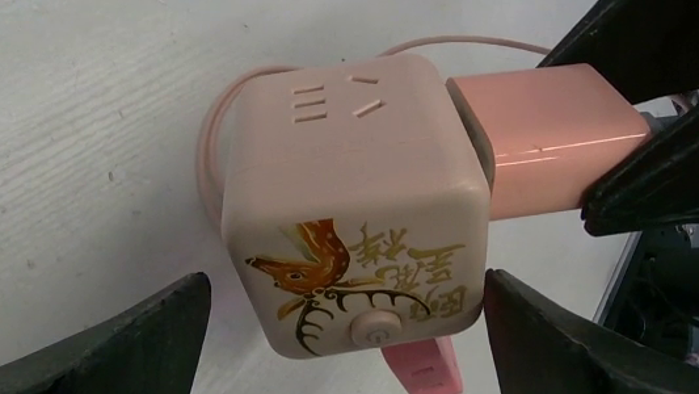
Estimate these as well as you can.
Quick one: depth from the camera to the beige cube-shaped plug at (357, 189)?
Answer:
100 millimetres.
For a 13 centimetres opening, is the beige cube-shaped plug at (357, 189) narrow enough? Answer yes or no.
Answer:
Yes.
